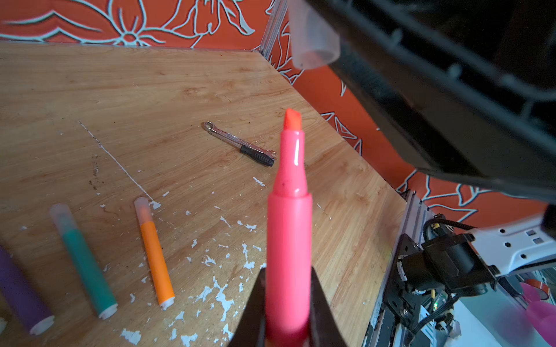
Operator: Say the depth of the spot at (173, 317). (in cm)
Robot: 22.3 cm
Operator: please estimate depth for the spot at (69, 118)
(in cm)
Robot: 29.6 cm
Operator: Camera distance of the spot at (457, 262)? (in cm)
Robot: 31.5 cm
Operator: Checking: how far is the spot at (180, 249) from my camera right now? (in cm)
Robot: 26.4 cm
